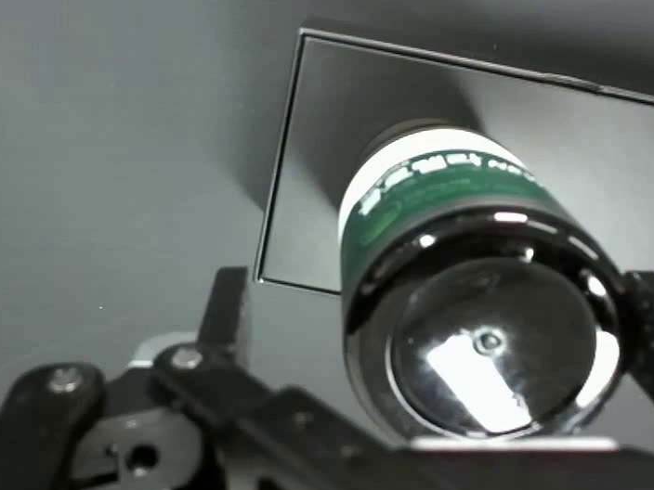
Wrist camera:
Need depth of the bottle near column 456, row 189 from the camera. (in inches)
6.2
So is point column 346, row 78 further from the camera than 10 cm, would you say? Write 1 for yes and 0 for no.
1
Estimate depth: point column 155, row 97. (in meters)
0.323
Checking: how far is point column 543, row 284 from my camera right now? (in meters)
0.144
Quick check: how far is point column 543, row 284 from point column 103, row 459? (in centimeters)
9.2
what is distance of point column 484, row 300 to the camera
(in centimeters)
14.5
